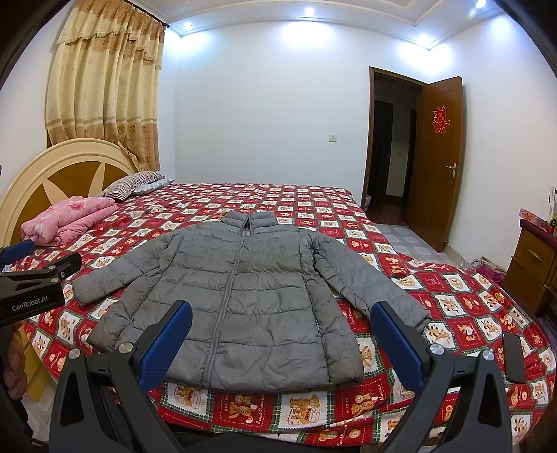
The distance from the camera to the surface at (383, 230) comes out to 2.63m.
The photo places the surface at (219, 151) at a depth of 2.46m.
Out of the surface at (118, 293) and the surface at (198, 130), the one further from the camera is the surface at (198, 130).
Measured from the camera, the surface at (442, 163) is 1.82m away.
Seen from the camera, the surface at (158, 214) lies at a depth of 0.94m.
